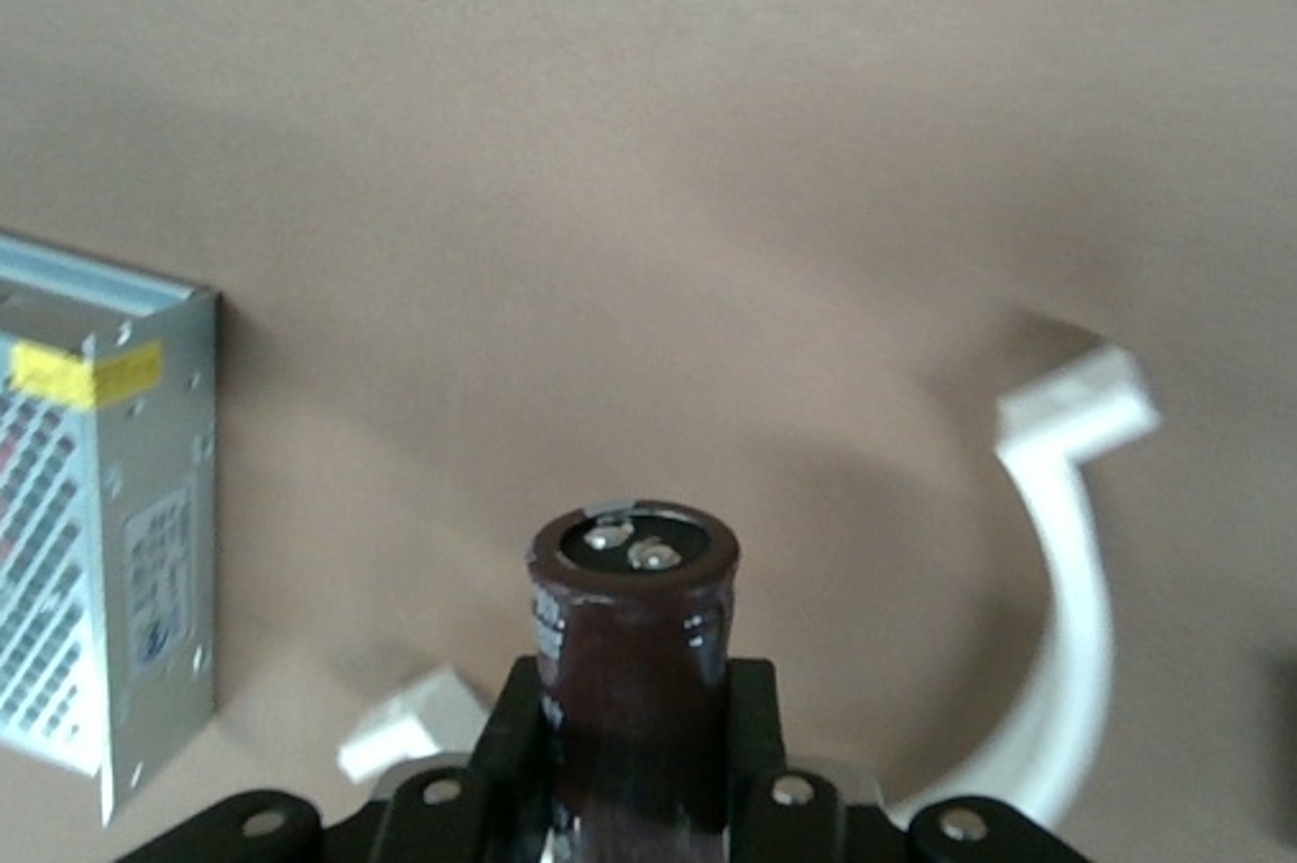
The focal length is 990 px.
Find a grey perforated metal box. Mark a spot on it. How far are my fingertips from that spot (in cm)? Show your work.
Where the fingertips would meet: pixel (640, 750), depth ~ 16.4 cm
Grey perforated metal box: pixel (34, 481), depth ~ 20.9 cm
Forward = object depth - fingertip depth = 20.9 - 16.4 = 4.5 cm
Right of the fingertips ~ -13.2 cm
Down from the fingertips ~ -4.0 cm
Distance = sqrt(forward**2 + right**2 + down**2) = sqrt(4.5**2 + (-13.2)**2 + (-4.0)**2) = 14.5 cm
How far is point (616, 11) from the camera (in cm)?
18.8
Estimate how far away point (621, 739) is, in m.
0.134
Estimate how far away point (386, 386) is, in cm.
22.7
